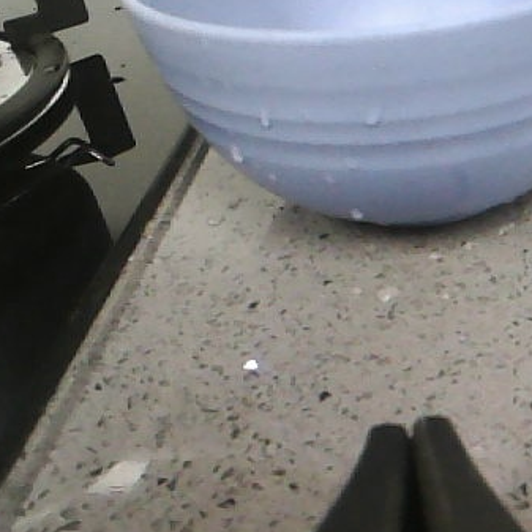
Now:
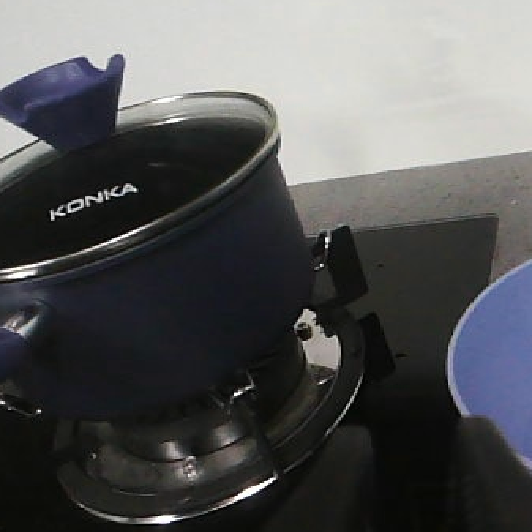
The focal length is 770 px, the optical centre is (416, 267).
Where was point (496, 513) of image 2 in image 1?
on the gripper
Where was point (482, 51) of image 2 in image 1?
out of view
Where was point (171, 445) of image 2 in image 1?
out of view
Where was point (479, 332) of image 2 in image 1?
out of view
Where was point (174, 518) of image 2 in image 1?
out of view
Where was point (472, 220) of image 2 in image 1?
out of view
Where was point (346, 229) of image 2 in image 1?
out of view
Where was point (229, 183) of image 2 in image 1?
out of view
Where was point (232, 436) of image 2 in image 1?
out of view
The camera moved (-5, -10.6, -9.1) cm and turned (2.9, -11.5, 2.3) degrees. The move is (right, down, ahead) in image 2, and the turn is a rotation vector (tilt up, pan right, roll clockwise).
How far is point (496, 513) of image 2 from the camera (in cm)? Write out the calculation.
Same point in image 1: it moves with the camera, so can't triangulate
Depth ≈ 8.6 cm
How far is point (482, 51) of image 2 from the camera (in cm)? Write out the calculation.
Same point in image 1: out of view, so can't triangulate
Depth ≈ 58.5 cm
